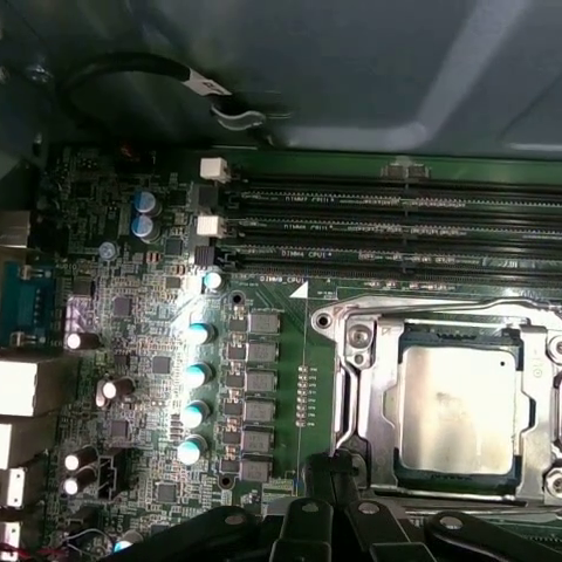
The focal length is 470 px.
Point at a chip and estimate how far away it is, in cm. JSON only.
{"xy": [264, 322], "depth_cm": 16.5}
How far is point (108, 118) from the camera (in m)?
0.152
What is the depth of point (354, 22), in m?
0.108
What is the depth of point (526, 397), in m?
0.157
